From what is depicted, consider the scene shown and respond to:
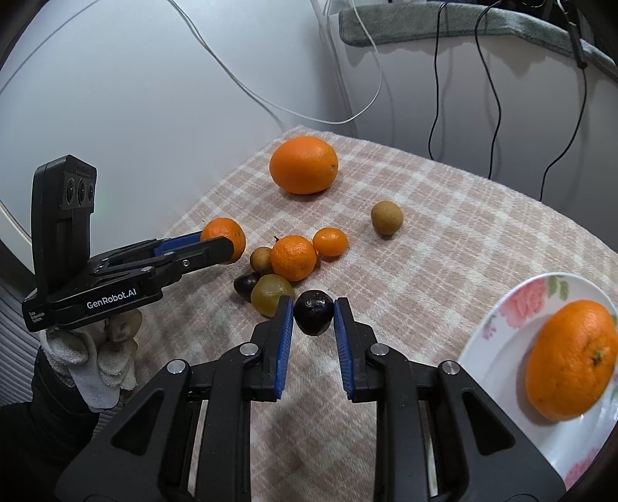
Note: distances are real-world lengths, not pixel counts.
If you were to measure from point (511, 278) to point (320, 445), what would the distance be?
0.600 feet

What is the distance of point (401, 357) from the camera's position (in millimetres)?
73

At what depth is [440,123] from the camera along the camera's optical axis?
1.154ft

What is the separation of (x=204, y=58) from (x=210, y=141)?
0.449ft

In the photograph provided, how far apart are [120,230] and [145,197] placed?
0.208 feet

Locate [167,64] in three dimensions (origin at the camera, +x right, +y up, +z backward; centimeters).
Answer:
(-19.6, 24.6, -21.1)

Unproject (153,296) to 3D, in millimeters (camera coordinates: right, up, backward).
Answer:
(-88, -29, -109)

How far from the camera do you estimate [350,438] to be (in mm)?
110

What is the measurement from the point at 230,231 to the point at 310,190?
0.104 metres

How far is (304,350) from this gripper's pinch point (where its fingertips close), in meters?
0.051

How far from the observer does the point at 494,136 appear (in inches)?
10.13

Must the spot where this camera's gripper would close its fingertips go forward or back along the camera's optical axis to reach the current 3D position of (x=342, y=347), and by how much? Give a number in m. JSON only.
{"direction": "back", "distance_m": 0.042}

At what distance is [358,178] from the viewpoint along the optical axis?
0.256 meters

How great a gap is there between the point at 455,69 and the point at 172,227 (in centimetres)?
51.2

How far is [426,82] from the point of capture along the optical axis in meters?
0.306

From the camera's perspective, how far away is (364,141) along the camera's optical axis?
0.298 m

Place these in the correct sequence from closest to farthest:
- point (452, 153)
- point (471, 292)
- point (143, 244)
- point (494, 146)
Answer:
point (471, 292) → point (143, 244) → point (494, 146) → point (452, 153)

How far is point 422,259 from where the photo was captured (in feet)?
0.573

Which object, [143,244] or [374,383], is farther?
[143,244]

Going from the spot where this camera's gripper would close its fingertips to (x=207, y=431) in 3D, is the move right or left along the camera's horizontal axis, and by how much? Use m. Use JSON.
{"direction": "left", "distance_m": 0.027}

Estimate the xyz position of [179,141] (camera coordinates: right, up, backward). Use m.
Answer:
(-0.190, 0.148, -0.285)

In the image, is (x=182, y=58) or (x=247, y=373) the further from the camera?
(x=182, y=58)

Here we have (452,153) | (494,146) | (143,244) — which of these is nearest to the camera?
(143,244)

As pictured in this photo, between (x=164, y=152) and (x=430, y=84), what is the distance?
0.439m

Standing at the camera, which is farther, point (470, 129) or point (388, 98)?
point (388, 98)

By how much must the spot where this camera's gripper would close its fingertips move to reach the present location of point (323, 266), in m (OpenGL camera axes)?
(0.010, 0.017, -0.073)

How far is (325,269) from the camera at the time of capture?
0.200 metres
